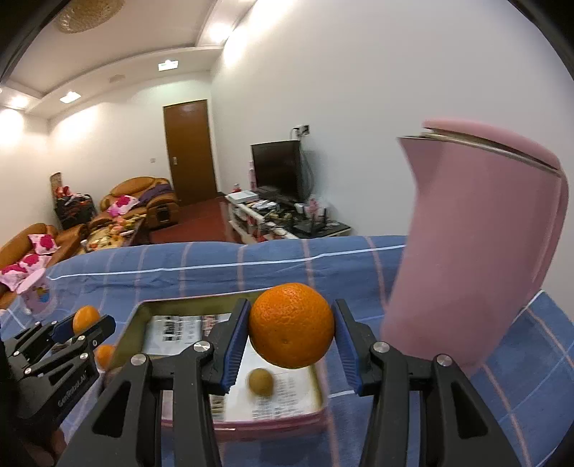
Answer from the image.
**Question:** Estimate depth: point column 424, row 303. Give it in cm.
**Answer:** ~14.4 cm

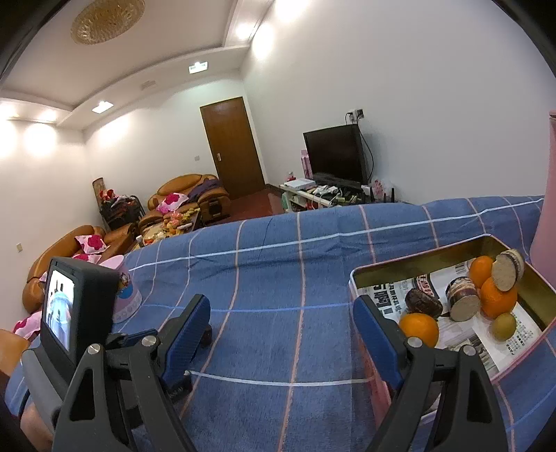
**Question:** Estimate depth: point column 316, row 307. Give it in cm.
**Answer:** ~22.3 cm

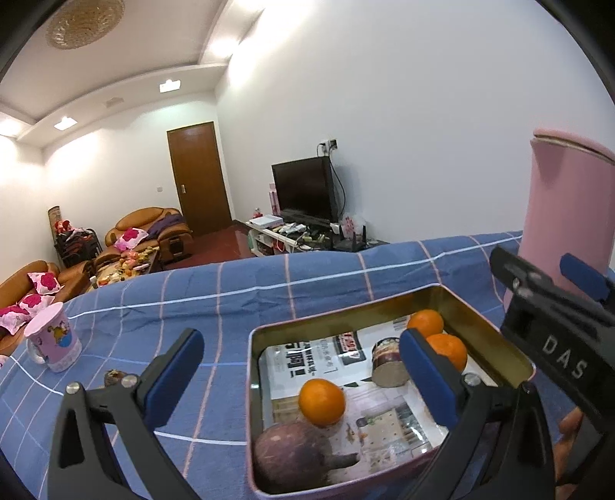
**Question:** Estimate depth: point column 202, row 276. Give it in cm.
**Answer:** ~29.6 cm

